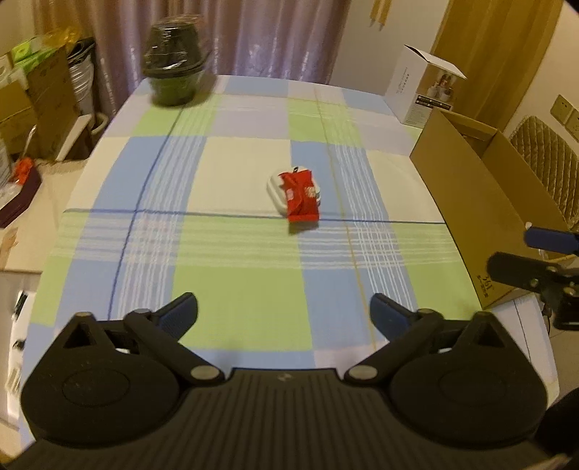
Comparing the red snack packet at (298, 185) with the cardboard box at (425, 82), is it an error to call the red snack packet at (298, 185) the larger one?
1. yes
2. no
1. yes
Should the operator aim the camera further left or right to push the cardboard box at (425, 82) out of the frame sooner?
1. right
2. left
2. left
